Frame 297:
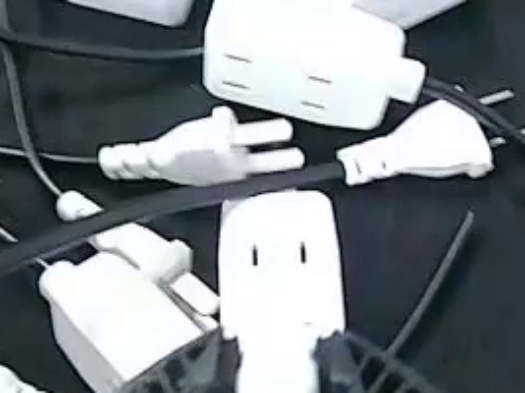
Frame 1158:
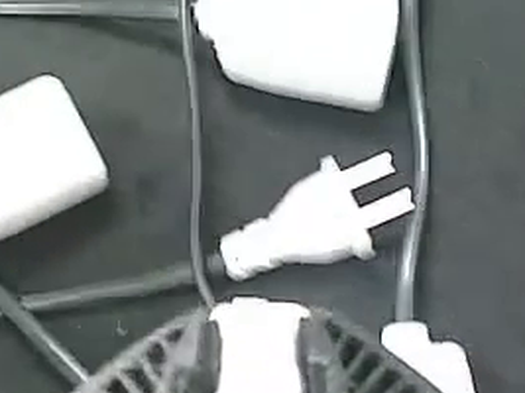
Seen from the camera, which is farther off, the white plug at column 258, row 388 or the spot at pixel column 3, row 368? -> The spot at pixel column 3, row 368
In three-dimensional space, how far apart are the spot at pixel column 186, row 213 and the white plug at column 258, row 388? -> About 14.0 cm
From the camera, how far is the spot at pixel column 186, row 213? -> About 25.6 cm
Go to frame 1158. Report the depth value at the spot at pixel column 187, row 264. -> About 24.9 cm
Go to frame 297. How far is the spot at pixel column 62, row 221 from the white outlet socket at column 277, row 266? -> About 6.3 cm
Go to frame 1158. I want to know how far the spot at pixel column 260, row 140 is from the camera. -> About 26.3 cm
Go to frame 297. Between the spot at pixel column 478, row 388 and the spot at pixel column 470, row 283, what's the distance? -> About 2.8 cm
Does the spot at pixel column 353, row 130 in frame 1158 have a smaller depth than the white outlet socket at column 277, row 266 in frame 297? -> No
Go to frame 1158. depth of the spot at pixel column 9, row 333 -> About 24.8 cm
